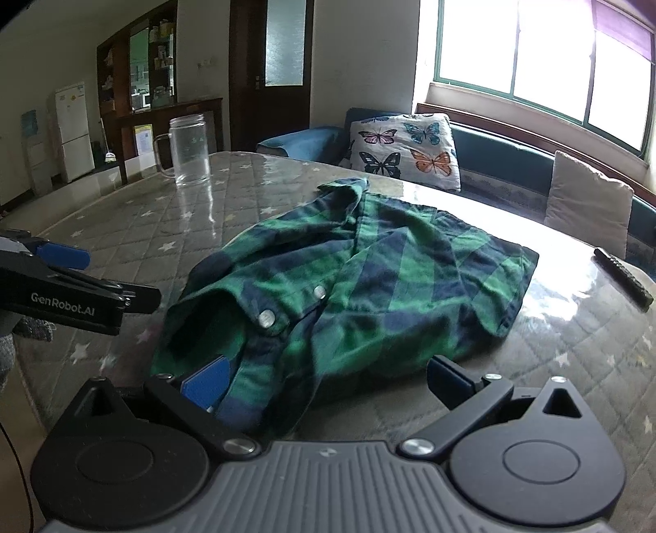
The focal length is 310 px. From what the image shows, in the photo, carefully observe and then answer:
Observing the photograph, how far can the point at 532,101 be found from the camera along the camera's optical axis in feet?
5.80

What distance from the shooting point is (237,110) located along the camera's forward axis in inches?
96.64

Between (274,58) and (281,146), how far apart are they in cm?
164.3

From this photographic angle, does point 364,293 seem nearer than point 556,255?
Yes

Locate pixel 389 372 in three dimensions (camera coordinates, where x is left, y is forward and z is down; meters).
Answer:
(-0.045, 0.210, 0.063)

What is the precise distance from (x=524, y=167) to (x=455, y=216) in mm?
1468

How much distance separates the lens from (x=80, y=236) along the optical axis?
0.41 m

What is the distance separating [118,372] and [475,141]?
1945 millimetres

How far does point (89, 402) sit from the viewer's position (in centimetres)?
6.3

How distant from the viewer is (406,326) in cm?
21.5

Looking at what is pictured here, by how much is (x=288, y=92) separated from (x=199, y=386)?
281.7 cm

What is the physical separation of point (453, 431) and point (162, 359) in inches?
8.29

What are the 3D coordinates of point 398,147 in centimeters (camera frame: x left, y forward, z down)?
(-39.4, 153.7, -76.0)

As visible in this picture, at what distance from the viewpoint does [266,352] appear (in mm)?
224

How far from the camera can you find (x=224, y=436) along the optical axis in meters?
0.06

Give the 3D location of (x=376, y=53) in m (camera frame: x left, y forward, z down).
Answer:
(-0.335, 1.633, -1.591)

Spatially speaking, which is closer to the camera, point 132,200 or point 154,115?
point 132,200

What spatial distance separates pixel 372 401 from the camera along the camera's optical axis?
20.8 centimetres

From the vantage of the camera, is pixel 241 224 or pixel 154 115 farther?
pixel 154 115

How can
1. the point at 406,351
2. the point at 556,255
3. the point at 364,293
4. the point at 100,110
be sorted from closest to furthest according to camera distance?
the point at 406,351 → the point at 364,293 → the point at 556,255 → the point at 100,110

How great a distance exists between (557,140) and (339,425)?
269.4 cm

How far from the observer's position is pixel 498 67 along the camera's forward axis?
176.8 cm

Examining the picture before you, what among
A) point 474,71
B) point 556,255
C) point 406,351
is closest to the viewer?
point 406,351
